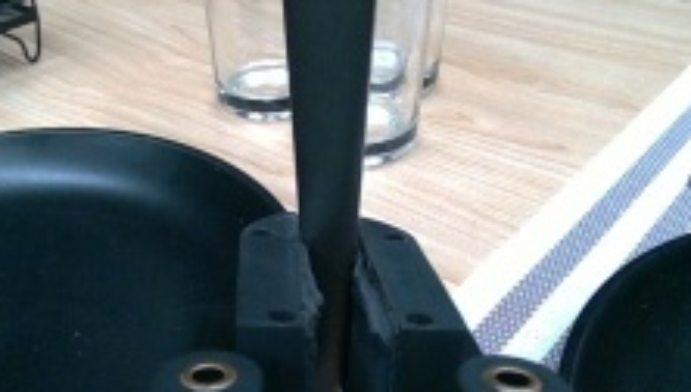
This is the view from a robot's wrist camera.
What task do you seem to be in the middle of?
Setting or clearing a table

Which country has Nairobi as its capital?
Kenya

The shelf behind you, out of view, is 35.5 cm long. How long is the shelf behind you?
The shelf behind you is 35.5 cm long.

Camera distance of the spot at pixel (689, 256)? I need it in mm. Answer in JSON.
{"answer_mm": 218}

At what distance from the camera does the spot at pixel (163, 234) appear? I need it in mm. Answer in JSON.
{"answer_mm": 234}

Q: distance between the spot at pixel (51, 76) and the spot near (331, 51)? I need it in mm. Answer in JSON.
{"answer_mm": 370}

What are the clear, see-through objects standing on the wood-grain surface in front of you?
Drinking glasses

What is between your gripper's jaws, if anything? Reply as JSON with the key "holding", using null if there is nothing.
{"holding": "long, slim black object like a utensil handle"}

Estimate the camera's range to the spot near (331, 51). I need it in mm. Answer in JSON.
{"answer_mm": 76}

